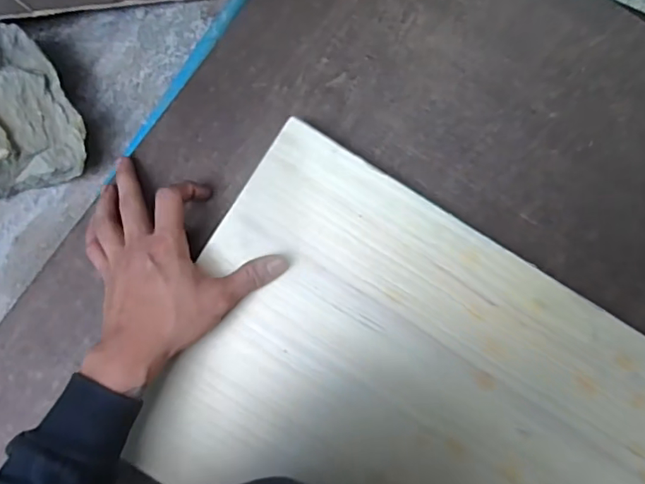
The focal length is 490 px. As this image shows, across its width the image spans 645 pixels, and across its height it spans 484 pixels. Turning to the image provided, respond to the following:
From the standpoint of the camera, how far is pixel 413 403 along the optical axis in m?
0.431

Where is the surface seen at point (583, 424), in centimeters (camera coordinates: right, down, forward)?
(23.8, 16.5, 42.6)

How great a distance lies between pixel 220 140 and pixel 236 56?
0.276ft

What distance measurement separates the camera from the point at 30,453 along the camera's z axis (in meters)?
0.352

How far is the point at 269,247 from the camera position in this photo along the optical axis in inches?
17.75

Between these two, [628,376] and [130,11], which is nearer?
[628,376]

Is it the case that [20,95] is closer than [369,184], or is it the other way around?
[369,184]

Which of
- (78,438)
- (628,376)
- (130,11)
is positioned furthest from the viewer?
(130,11)

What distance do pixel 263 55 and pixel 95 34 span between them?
0.794 feet

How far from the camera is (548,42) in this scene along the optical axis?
47.1cm

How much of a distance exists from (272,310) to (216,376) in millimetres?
77

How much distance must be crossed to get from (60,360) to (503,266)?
41.8 centimetres

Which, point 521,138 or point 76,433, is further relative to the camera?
point 521,138

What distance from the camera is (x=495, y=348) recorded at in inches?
17.10

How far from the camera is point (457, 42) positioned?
47.7cm

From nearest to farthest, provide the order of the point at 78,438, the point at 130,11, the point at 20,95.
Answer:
1. the point at 78,438
2. the point at 20,95
3. the point at 130,11

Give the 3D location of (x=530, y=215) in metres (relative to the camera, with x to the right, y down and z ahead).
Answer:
(0.199, -0.025, 0.456)

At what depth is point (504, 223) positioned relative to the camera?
0.455 metres

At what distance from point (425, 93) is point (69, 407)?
1.321 ft

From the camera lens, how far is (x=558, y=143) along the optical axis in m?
0.461

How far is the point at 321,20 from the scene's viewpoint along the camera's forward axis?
49.1 centimetres

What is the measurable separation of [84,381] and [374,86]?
1.173ft

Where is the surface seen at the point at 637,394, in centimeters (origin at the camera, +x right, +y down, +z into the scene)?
(28.3, 13.7, 41.9)
